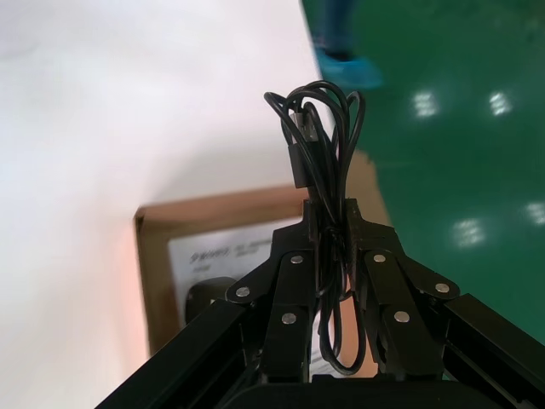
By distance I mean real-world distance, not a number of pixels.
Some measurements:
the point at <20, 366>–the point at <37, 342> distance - 0.018 m
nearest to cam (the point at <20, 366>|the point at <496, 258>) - The point at <20, 366>
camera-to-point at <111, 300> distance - 0.323 m
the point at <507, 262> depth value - 1.386 m
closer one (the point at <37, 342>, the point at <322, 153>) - The point at <322, 153>
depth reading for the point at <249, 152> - 0.414 m
